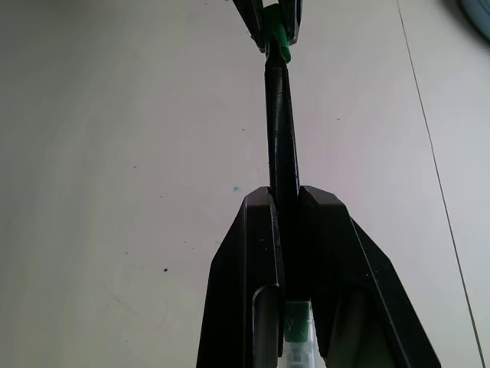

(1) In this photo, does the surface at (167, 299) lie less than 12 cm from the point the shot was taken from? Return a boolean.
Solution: False
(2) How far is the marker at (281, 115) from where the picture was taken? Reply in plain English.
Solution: The camera's distance to the marker at (281, 115) comes out to 10.0 cm.
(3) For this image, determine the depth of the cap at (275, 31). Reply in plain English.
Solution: The cap at (275, 31) has a depth from the camera of 11.4 cm.
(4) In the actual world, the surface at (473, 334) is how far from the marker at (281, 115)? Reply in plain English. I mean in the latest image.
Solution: Straight-line distance, the surface at (473, 334) to the marker at (281, 115): 25.4 cm.
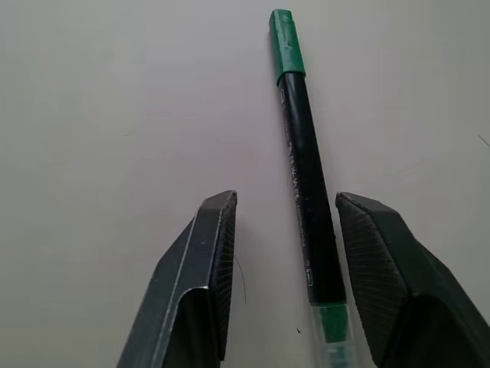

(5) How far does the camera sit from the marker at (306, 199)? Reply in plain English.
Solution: The estimated depth of the marker at (306, 199) from the camera is 10.5 cm.
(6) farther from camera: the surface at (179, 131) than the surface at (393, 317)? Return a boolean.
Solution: True
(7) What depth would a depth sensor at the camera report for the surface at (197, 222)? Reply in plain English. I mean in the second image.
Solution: The surface at (197, 222) sits 7.5 cm from the camera.
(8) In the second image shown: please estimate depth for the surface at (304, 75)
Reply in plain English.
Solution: The surface at (304, 75) sits 12.2 cm from the camera.
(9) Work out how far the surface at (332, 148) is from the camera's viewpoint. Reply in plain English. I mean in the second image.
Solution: From where the picture was taken, the surface at (332, 148) is about 11.7 cm away.
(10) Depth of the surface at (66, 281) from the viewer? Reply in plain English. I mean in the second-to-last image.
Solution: The photo places the surface at (66, 281) at a depth of 15.5 cm.
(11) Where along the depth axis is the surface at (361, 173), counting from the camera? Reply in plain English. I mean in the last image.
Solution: The camera is separated from the surface at (361, 173) by 11.3 cm.
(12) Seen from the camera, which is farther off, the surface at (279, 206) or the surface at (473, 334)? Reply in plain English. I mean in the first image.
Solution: Of the surface at (279, 206) and the surface at (473, 334), the more distant from the viewpoint is the surface at (473, 334).
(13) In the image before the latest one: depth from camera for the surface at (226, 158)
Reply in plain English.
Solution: Measured from the camera, the surface at (226, 158) is 21.8 cm away.
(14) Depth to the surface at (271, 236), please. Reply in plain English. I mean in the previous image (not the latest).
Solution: The depth of the surface at (271, 236) is 6.7 cm.
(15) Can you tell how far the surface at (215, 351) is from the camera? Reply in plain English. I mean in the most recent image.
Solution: The surface at (215, 351) has a depth from the camera of 6.6 cm.
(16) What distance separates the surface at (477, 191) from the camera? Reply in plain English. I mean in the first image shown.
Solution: Relative to the camera, the surface at (477, 191) sits at a depth of 30.8 cm.
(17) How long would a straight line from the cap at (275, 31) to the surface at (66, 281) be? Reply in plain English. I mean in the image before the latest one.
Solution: The straight-line distance between the cap at (275, 31) and the surface at (66, 281) is 15.5 cm.
